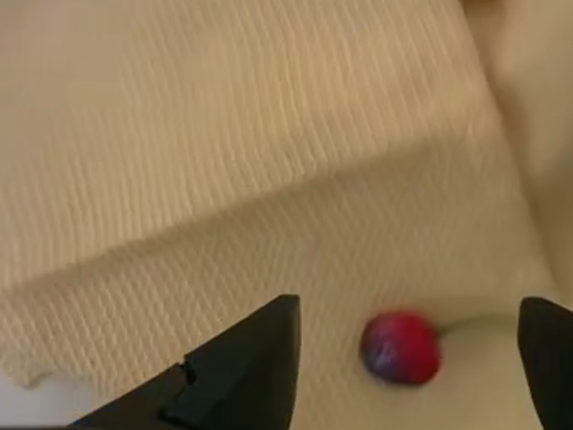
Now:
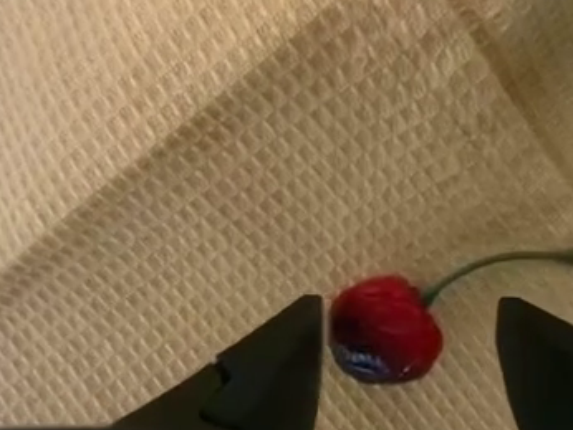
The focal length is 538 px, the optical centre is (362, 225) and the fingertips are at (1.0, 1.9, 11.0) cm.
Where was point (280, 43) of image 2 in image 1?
[398, 147]
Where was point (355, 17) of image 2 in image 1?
[450, 145]
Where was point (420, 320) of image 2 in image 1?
[431, 345]
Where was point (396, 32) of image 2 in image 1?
[473, 162]
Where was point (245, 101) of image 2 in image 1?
[362, 175]
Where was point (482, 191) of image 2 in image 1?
[497, 270]
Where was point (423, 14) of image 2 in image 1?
[494, 157]
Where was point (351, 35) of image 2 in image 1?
[444, 155]
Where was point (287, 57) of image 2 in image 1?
[399, 156]
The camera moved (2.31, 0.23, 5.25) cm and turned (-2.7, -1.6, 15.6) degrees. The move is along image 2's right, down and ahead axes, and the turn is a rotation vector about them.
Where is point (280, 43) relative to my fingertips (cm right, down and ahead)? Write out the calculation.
Match in image 1: (398, 147)
Lens distortion: small
Without the rotation = (398, 147) rotated by (2.7, 1.6, -15.6) degrees = (387, 112)
Shift in x = 387 - 280 = 107 px
Pixels from centre = 387 - 362 = 25 px
Depth = (focal length × move right - pixels from centre × move ahead) / shift = (538 × 2.31 - 25 × 5.25) / 107 = (1242.78 - 131.25) / 107 = 1111.53 / 107 = 10.4 cm
Right of the camera = (x - centre x) × depth / focal length = (280 - 362) × 10.4 / 538 = -1.6 cm
Down from the camera = (y - centre y) × depth / focal length = (43 - 225) × 10.4 / 538 = -3.5 cm
From the fingertips = (right, down, depth) - fingertips = (-1.6, -3.5, 10.4) - (1.0, 1.9, 11.0) = (-2.6, -5.4, -0.6) cm
Between the fingers? no
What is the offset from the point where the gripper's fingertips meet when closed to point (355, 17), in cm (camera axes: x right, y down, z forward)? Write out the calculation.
Match in image 1: (450, 145)
Lens distortion: small
Without the rotation = (450, 145) rotated by (2.7, 1.6, -15.6) degrees = (438, 96)
Shift in x = 438 - 355 = 83 px
Pixels from centre = 438 - 362 = 76 px
Depth = (focal length × move right - pixels from centre × move ahead) / shift = (538 × 2.31 - 76 × 5.25) / 83 = (1242.78 - 399) / 83 = 843.78 / 83 = 10.2 cm
Right of the camera = (x - centre x) × depth / focal length = (355 - 362) × 10.2 / 538 = -0.1 cm
Down from the camera = (y - centre y) × depth / focal length = (17 - 225) × 10.2 / 538 = -3.9 cm
From the fingertips = (right, down, depth) - fingertips = (-0.1, -3.9, 10.2) - (1.0, 1.9, 11.0) = (-1.1, -5.8, -0.8) cm
Between the fingers? no
